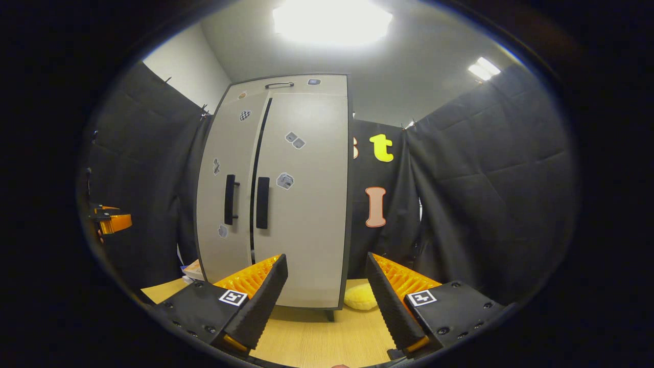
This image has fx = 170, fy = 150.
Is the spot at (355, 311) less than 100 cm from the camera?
yes
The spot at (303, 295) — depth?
39.2 cm
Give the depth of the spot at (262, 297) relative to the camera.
7.4 cm
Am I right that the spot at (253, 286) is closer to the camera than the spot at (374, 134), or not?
yes
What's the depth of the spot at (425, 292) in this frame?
6.3 cm
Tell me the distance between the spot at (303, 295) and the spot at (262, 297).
43.2 cm
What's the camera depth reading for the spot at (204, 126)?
100.5 cm
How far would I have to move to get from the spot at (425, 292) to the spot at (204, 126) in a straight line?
160.9 cm
